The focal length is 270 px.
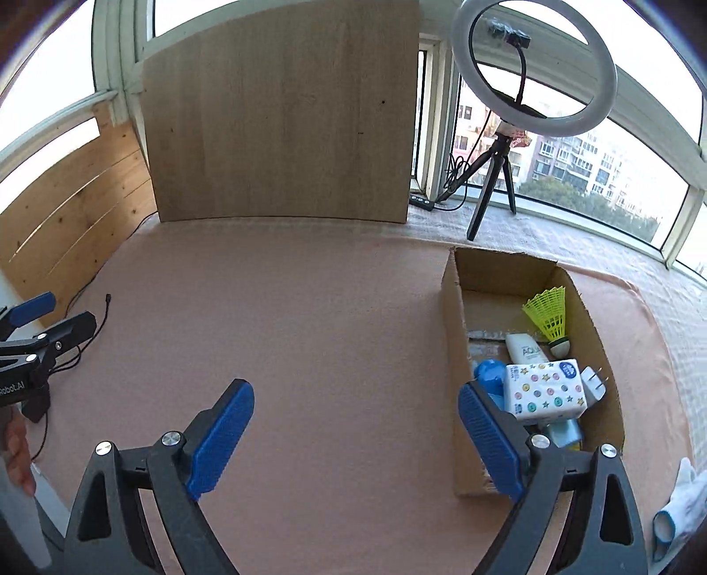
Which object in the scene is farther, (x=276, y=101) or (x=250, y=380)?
(x=276, y=101)

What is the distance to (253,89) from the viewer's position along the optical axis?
1.065 ft

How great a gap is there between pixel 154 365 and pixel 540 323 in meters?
0.472

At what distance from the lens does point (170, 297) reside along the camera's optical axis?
0.341 m

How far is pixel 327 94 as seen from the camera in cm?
32.8

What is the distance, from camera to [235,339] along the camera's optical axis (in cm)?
29.3

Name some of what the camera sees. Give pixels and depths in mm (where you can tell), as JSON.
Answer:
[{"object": "yellow shuttlecock", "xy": [548, 316], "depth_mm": 259}, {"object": "white glove", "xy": [682, 504]}, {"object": "cardboard box", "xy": [454, 354], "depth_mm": 251}, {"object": "white plug", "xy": [594, 385]}, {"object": "dotted tissue pack", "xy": [545, 391], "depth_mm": 178}, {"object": "white AQUA tube", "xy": [526, 351], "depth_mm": 244}]

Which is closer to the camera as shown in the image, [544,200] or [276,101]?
[276,101]

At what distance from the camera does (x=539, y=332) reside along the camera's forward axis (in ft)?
0.930

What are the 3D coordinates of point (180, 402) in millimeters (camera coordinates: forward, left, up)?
(237, 187, -103)

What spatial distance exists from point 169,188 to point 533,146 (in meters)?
0.812

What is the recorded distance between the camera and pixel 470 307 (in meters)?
0.316

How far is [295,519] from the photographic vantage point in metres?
0.171

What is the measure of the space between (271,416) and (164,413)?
12.8 cm

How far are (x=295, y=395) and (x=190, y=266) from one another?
0.293 metres

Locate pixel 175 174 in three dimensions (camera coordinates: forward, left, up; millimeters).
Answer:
(429, 374, 275)

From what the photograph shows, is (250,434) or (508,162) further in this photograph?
(508,162)

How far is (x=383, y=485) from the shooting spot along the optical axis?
192 millimetres
